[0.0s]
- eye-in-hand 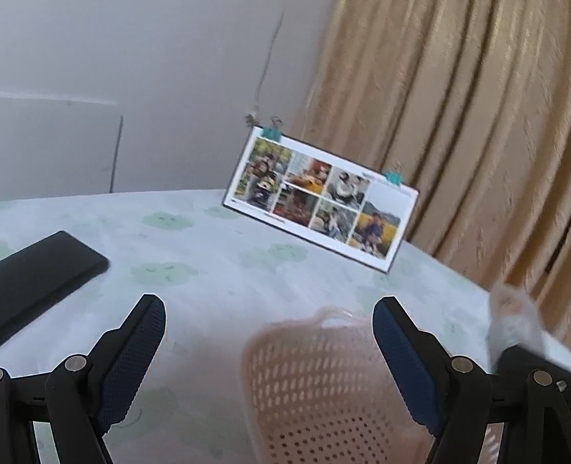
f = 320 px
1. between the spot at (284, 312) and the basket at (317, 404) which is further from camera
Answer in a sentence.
I'd go with the spot at (284, 312).
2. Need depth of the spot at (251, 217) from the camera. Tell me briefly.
Roughly 50.7 cm from the viewpoint.
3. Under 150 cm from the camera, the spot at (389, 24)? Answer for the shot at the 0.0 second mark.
yes
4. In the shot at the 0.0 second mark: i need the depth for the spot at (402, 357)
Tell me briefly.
Depth: 8.7 cm.
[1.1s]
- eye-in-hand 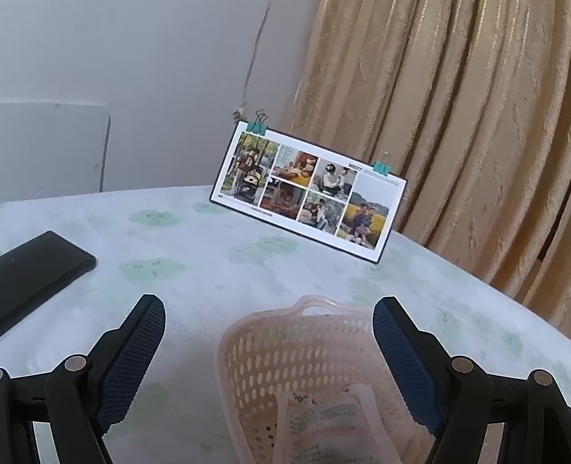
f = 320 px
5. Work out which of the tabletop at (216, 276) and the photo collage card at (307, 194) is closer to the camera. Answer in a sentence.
It looks like the tabletop is nearer.
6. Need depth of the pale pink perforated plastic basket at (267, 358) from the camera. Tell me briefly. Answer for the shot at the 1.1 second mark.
Close to 19.5 cm.
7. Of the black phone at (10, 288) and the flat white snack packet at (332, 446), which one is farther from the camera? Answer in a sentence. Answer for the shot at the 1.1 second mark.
It's the black phone.
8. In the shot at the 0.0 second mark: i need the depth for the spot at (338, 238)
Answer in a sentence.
It's roughly 49.3 cm from the lens.
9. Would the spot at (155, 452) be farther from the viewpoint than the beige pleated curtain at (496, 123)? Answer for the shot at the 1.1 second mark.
no
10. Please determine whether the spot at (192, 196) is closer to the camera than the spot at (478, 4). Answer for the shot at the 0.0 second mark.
yes
